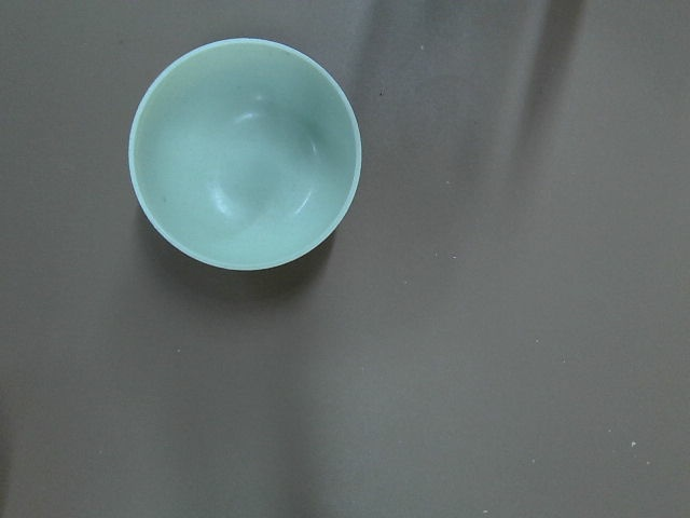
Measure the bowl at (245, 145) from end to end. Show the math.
Actual size ~ 13.4 cm
Opposite edges: (128, 154), (360, 154)
Apparent size = 360 - 128 = 232 px
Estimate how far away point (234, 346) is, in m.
0.34
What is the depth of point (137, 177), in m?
0.29
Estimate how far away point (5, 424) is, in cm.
33.9
